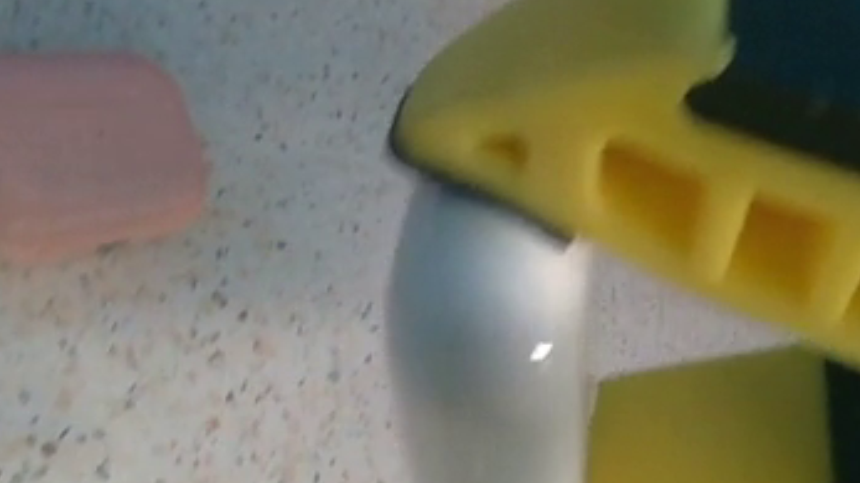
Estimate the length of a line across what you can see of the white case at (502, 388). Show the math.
True size ≈ 2.0 cm
Opposite edges: (392, 388), (588, 388)
Apparent size = 588 - 392 = 196 px
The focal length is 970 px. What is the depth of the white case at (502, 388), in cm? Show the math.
Distance = focal length * true size / apparent size = 970 * 2.0 / 196 = 9.9 cm
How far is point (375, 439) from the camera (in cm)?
27.4
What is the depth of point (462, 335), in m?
0.093
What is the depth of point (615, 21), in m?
0.085
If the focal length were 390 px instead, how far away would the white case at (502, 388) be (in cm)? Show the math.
Distance = focal length * true size / apparent size = 390 * 2.0 / 196 = 4.0 cm
